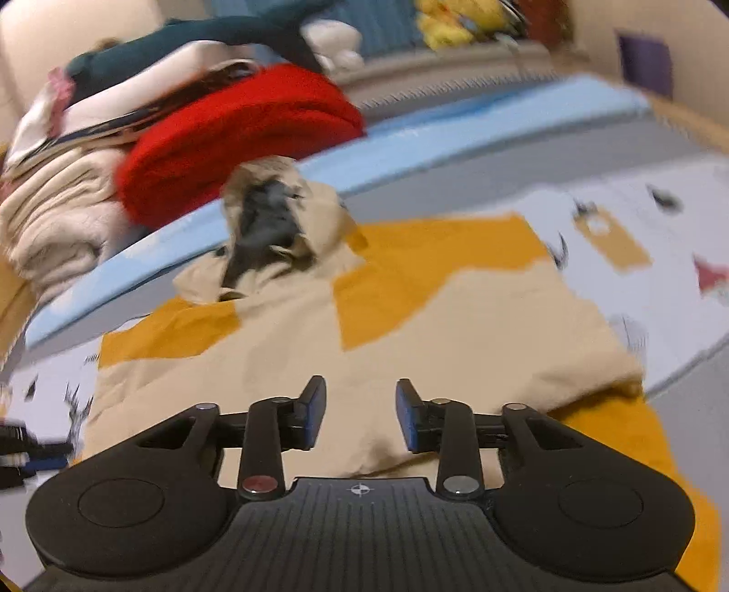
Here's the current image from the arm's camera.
**At what distance from the camera does the red knit near x=237, y=137 appear? [centimeters] Return JSON.**
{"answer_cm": 58.1}

**What distance separates the spot at x=306, y=252 from the camera? [centimeters] Return JSON.**
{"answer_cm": 40.6}

**Could you estimate how much farther the spot at x=137, y=57 is from the camera than the spot at x=637, y=227? [centimeters] Return JSON.**
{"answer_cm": 26.1}

